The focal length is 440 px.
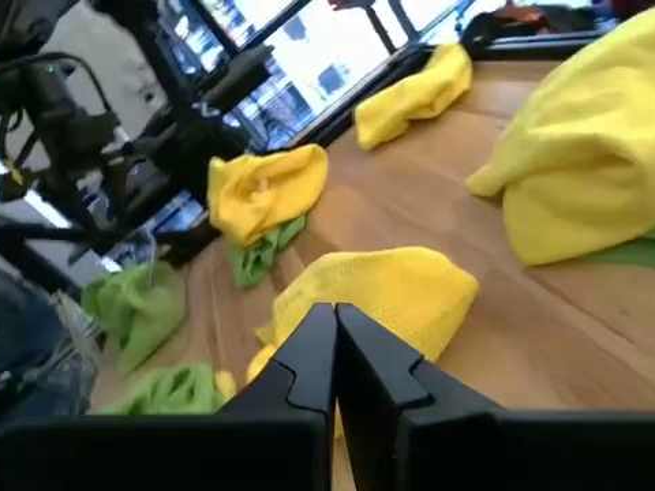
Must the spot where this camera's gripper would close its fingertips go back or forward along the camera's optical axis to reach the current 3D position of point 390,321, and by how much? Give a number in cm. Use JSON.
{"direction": "forward", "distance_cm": 18.6}

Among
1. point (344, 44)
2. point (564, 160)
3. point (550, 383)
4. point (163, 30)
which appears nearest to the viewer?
point (550, 383)

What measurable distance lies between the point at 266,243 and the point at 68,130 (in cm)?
26.1

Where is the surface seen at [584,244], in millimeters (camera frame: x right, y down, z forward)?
(163, 0, 291)

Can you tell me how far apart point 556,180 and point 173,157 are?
1048 mm

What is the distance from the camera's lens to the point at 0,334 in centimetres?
245.7

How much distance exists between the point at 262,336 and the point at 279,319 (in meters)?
0.090

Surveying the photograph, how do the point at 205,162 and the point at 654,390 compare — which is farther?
the point at 205,162

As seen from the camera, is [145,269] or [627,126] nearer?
[627,126]

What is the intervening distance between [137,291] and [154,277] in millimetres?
32

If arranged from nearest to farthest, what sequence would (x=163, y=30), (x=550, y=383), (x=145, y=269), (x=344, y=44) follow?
(x=550, y=383) → (x=145, y=269) → (x=163, y=30) → (x=344, y=44)

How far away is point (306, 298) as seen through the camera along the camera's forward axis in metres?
0.363

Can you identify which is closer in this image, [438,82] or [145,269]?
[438,82]

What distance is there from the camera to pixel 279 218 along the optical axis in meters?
0.578

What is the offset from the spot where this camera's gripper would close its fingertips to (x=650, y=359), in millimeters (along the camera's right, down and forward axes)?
(162, 40, 127)

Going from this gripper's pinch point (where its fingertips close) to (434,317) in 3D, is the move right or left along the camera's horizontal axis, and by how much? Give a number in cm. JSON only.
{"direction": "right", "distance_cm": 6.7}

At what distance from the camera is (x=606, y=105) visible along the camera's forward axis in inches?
11.07

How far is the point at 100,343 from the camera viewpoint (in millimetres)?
723

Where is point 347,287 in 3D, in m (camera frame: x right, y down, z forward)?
(0.014, 0.030, 0.327)

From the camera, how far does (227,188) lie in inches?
22.36

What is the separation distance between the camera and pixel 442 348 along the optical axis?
303 millimetres

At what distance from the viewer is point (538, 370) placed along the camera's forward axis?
0.266m

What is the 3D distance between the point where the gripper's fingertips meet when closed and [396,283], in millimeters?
203

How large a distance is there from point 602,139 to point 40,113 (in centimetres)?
52.0

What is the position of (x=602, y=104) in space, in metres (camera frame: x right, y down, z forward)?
(0.170, -0.088, 0.285)

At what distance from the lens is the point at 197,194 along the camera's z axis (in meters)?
1.193

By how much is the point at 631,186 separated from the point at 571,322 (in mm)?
85
